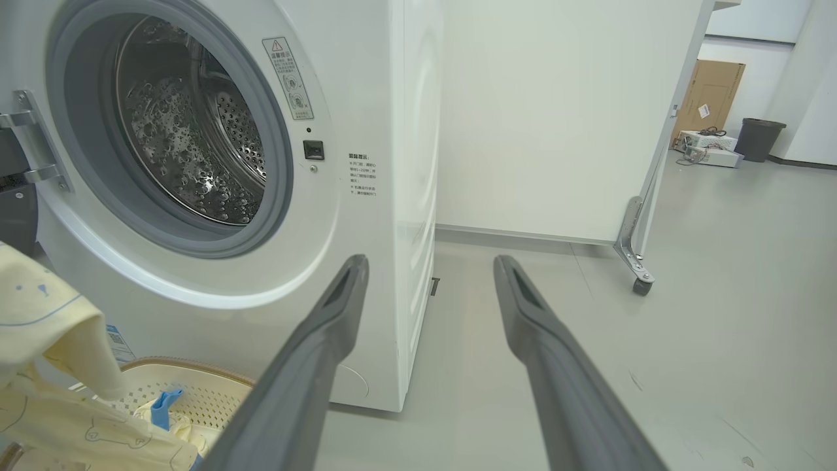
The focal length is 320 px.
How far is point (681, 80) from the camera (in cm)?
74.1
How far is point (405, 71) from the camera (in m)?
0.312
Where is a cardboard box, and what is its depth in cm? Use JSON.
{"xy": [707, 98], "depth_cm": 223.9}
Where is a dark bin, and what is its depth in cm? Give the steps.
Pixel: (759, 137)
Edges: (753, 161), (765, 120)
Apparent size = sqrt((765 - 753)^2 + (161 - 120)^2) = 43 px
True size ≈ 27.0 cm
Depth = focal length * true size / apparent size = 320 * 27.0 / 43 = 200.9 cm
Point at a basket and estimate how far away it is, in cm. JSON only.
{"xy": [215, 393], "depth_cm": 48.7}
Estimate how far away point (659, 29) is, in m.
0.696
